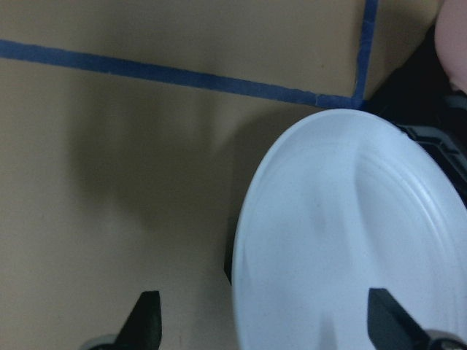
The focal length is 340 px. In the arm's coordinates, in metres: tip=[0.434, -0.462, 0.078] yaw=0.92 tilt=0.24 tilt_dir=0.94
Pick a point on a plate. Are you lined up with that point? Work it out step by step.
Plate: at (351, 211)
Spot straight below the gripper: (250, 281)
Offset right in the picture ≈ 0.074 m
Offset up in the picture ≈ 0.028 m
Picture right, in the arm's axes = (cos(yaw), sin(yaw)) = (cos(0.92), sin(0.92)) = (0.606, 0.796)
Picture up, in the arm's axes = (-sin(yaw), cos(yaw)) = (-0.796, 0.606)
Move = offset right * picture right + offset up * picture up = 0.074 * (0.606, 0.796) + 0.028 * (-0.796, 0.606) = (0.023, 0.076) m
Goal = tip + move = (0.434, -0.462) + (0.023, 0.076) = (0.457, -0.386) m
Distance to move = sqrt(0.023^2 + 0.076^2) = 0.079 m
Lined up (within 0.02 m)? 0.079 >= 0.02, so no
